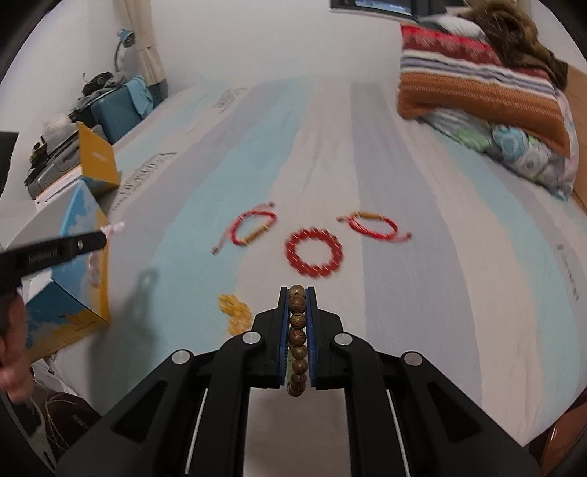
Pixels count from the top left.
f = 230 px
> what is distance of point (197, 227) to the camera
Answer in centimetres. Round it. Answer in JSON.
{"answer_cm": 32}
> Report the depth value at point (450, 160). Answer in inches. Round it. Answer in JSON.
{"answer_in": 19}
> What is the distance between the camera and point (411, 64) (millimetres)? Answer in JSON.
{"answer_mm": 535}
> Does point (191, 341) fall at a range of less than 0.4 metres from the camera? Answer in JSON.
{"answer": true}
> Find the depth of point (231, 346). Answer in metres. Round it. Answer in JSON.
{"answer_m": 0.07}
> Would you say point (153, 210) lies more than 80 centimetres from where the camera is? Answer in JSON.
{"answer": false}
